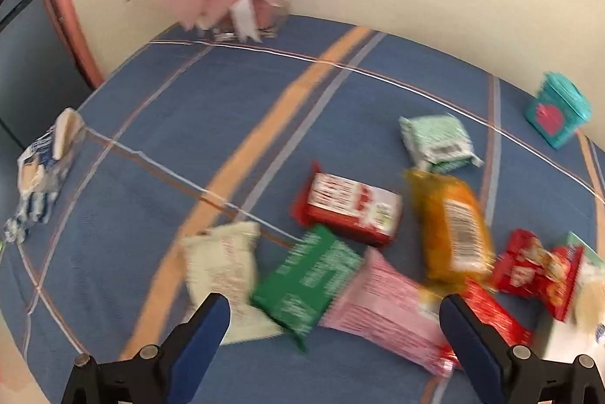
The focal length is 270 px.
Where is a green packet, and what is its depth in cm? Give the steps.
Pixel: (320, 265)
Edge pixels: (283, 262), (330, 302)
Apparent size = sqrt((330 - 283)**2 + (302 - 262)**2) = 62 px
Real size ~ 3.9 cm
Depth = focal length * real size / apparent size = 270 * 3.9 / 62 = 17.0 cm
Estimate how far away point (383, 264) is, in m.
0.177
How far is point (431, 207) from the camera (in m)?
0.190
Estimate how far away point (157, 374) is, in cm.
5.5
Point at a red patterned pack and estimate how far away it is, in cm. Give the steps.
Pixel: (356, 210)
Edge pixels: (303, 192), (397, 228)
Apparent size = sqrt((397 - 303)**2 + (228 - 192)**2) = 101 px
Real size ~ 7.5 cm
Depth = focal length * real size / apparent size = 270 * 7.5 / 101 = 20.0 cm
